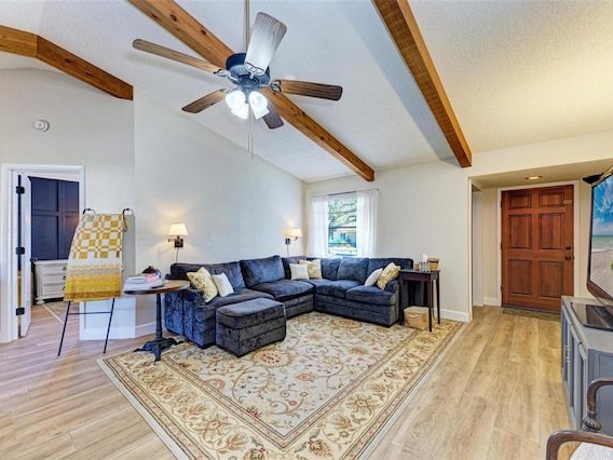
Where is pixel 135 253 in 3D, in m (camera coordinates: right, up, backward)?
(-2.18, -0.30, -3.65)

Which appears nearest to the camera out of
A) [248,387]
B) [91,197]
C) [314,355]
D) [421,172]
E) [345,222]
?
[248,387]

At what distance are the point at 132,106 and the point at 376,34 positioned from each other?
312 cm

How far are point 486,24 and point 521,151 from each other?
87.4 inches

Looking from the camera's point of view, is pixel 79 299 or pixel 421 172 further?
pixel 421 172

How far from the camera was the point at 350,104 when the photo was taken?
3263 mm

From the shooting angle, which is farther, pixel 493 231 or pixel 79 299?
pixel 493 231

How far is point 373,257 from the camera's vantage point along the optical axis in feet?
16.5

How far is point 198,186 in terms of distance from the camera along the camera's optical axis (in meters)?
4.27

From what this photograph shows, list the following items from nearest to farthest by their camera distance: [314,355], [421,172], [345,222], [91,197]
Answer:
[314,355] → [91,197] → [421,172] → [345,222]

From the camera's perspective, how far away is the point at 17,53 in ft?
9.72

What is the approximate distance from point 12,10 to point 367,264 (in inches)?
196

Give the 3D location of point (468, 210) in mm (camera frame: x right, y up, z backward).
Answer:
(2427, 295, -4070)

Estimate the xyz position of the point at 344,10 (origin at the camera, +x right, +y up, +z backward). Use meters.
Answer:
(0.30, 1.69, -2.14)

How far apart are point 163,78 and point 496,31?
341 cm

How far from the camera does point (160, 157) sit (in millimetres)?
3873

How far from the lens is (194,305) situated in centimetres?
324

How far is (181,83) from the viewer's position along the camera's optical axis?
3.41 m

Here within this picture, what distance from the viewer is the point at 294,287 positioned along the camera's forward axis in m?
4.35

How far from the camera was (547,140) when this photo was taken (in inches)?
133

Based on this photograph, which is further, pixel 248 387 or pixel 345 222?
pixel 345 222

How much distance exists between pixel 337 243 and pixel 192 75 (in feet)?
12.3

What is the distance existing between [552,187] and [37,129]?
7285mm
